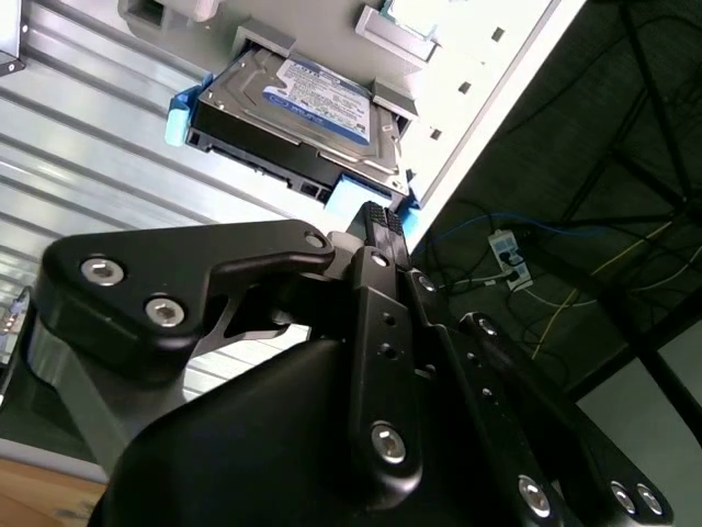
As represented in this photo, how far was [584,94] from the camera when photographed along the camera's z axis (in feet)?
3.58

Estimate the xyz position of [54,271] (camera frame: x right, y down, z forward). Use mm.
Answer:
(-46, 2, 68)

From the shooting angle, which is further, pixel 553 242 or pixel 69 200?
pixel 553 242

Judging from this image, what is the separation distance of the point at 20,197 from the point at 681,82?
4.500 ft

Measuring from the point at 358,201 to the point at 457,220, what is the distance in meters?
1.16

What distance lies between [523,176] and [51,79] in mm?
1152

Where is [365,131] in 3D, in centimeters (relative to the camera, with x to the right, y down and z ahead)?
(0.9, -7.1, 23.5)

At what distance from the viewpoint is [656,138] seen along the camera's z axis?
3.698 feet

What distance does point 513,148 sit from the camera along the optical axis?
1.18 metres

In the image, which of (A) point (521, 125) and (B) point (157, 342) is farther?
(A) point (521, 125)

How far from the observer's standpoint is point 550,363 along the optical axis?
63.51 inches

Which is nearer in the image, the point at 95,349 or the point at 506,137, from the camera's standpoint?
the point at 95,349

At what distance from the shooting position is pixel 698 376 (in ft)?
4.32

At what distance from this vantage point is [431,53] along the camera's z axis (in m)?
0.29

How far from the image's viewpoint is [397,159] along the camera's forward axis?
0.731ft

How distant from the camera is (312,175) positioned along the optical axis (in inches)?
7.72

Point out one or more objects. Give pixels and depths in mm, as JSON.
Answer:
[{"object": "flat silver-grey metal disk", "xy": [314, 104], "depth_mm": 231}]

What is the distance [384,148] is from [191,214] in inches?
8.93
